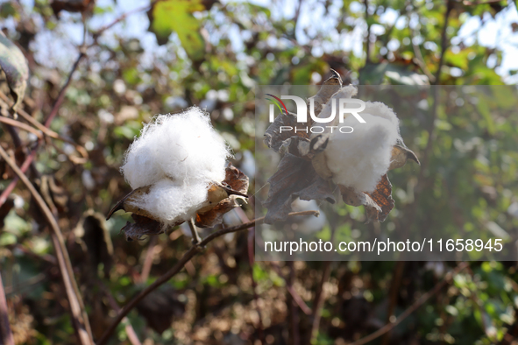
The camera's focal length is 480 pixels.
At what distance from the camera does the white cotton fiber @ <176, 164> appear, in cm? 27
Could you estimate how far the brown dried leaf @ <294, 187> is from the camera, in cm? 26
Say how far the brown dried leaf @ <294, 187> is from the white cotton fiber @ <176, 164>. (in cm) 7
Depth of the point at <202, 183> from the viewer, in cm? 27
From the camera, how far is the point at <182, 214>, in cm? 26
